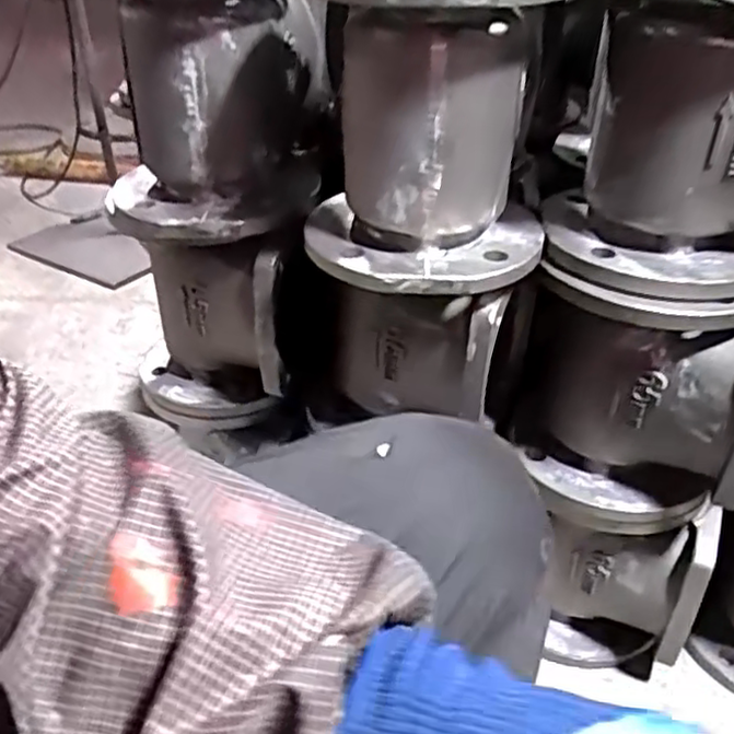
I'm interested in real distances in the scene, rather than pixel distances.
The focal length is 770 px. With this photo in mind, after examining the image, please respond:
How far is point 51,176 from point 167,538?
65.67 inches

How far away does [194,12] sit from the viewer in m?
0.516

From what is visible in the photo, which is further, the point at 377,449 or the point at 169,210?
the point at 169,210

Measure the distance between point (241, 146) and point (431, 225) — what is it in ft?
0.626

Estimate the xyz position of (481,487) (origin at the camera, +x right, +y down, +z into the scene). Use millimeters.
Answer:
(46, 48, 312)

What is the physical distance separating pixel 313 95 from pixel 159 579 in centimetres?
54.5

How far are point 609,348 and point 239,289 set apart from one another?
31.2cm

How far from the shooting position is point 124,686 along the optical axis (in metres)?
0.234

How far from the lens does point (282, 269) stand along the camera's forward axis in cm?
62.8

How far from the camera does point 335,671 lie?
7.99 inches

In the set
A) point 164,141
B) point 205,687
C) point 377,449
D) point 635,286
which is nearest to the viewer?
point 205,687

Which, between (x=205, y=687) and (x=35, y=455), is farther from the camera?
(x=35, y=455)

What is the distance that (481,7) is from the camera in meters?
0.439

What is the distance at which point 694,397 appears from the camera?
0.556 m

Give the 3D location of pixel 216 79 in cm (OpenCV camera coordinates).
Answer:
(-11.2, -21.4, 56.6)

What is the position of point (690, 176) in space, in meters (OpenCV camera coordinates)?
(0.209, -0.123, 0.505)

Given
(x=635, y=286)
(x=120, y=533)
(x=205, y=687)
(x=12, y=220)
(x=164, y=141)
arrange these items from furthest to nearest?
(x=12, y=220) → (x=164, y=141) → (x=635, y=286) → (x=120, y=533) → (x=205, y=687)

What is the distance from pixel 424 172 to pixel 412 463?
0.850 feet

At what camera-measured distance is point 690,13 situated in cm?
39.4

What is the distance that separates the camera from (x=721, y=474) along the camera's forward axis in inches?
22.63

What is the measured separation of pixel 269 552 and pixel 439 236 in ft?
1.067

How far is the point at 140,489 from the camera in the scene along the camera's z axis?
0.844 feet

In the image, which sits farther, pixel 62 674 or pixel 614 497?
pixel 614 497
